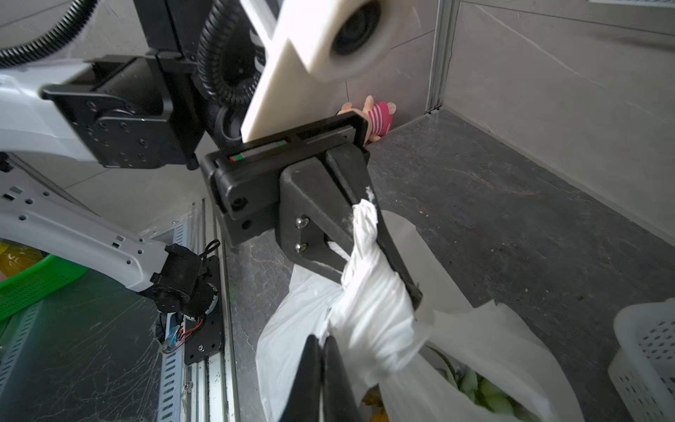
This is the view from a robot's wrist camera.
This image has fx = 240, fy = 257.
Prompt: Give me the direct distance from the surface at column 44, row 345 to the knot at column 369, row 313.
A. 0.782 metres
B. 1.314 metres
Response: A

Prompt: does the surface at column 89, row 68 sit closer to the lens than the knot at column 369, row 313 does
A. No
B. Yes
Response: A

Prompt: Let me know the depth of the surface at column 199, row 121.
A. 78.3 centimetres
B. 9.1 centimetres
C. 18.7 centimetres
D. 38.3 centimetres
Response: C

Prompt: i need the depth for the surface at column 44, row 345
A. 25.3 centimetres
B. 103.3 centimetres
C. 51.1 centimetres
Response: C

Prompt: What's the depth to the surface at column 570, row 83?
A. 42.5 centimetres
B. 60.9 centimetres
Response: A

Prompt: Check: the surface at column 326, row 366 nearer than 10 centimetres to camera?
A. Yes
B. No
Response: A

